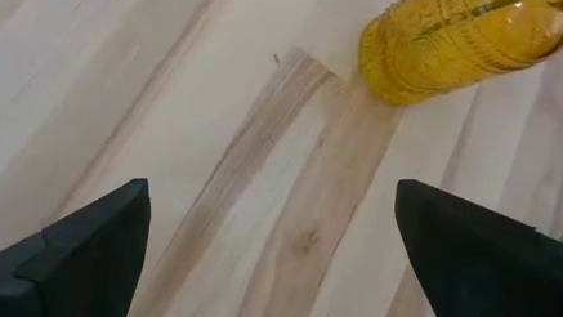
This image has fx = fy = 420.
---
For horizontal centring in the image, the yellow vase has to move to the left.
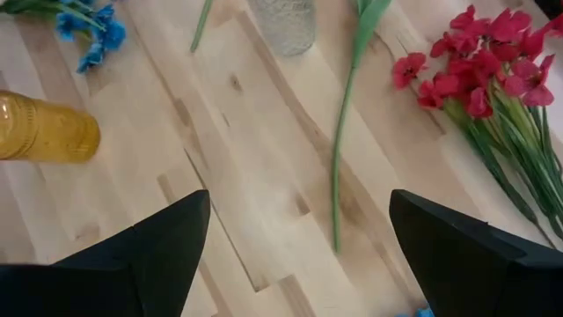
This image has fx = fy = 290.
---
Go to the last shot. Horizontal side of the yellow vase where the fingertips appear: right
